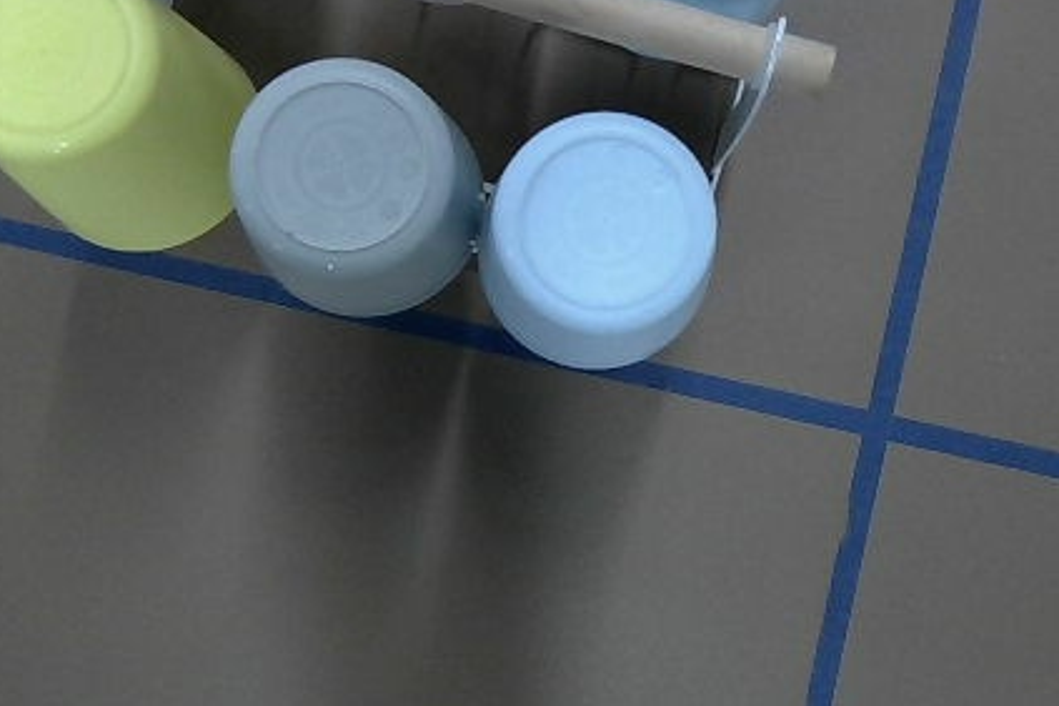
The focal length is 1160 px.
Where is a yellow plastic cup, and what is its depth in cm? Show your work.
Pixel: (91, 91)
Edges: (23, 186), (173, 15)
Apparent span = sqrt((173 - 23)^2 + (186 - 15)^2) = 227 px
Physical span ≈ 6.2 cm
Depth = focal length * physical span / apparent span = 1160 * 6.2 / 227 = 31.7 cm
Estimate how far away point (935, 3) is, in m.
0.451
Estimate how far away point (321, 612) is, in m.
0.444
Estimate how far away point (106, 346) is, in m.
0.451
